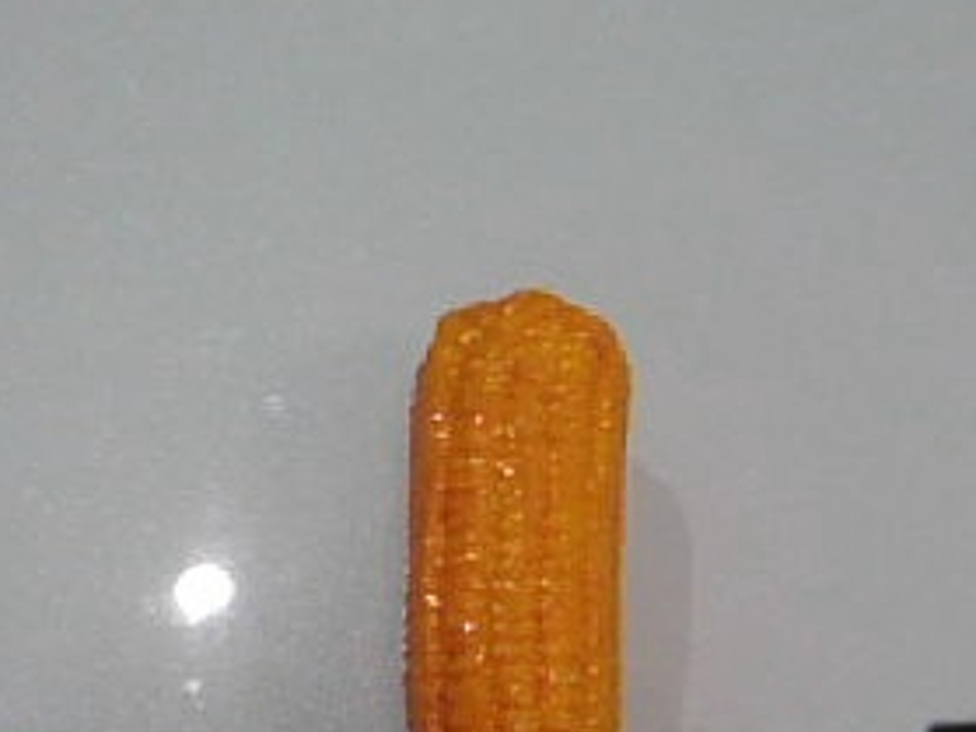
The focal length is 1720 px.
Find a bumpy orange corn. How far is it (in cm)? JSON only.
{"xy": [522, 383], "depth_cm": 34.3}
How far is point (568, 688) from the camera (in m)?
0.310
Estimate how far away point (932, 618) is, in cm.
35.7
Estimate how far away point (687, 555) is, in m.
0.368
